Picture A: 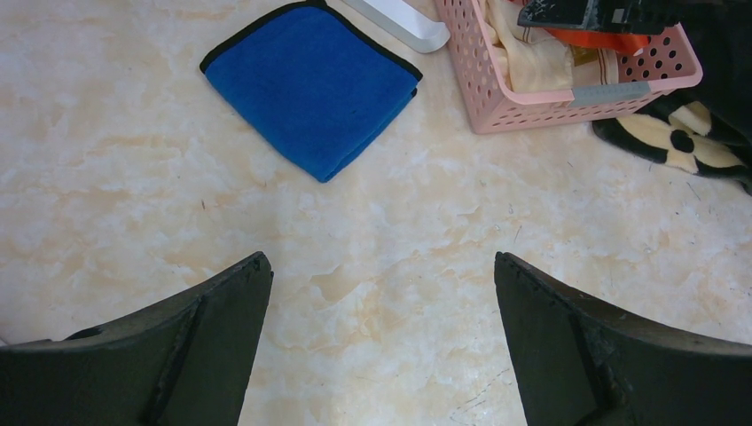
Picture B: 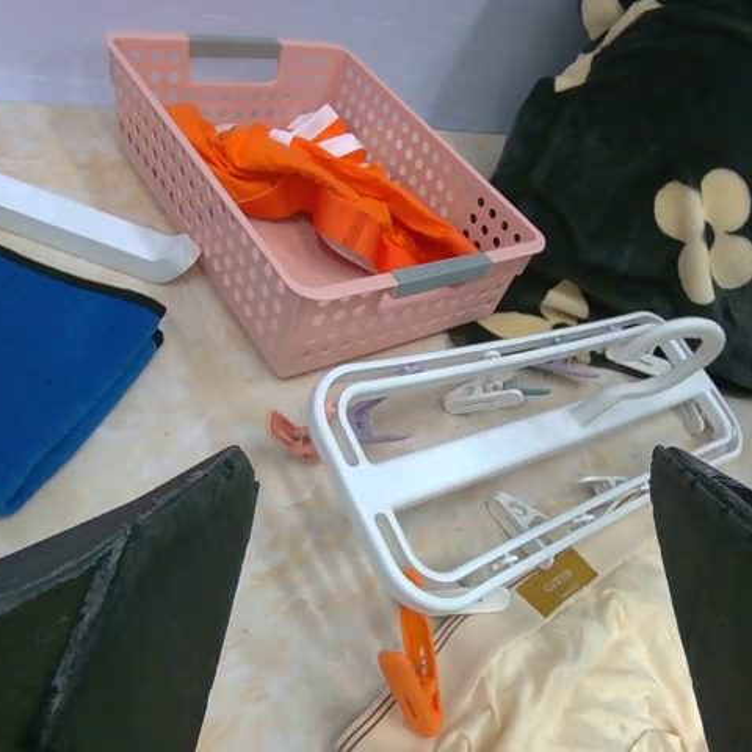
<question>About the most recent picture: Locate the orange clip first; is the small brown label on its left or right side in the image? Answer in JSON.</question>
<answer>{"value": "right"}</answer>
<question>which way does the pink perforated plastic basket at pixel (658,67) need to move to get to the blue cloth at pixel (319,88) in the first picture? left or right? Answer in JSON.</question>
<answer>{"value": "left"}</answer>
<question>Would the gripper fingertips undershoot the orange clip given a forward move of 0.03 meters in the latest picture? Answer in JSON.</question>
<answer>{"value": false}</answer>
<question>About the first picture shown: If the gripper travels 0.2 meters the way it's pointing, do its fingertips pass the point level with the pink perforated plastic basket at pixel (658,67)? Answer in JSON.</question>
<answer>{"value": false}</answer>
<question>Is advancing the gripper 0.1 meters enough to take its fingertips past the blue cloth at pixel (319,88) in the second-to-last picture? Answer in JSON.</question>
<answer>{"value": false}</answer>
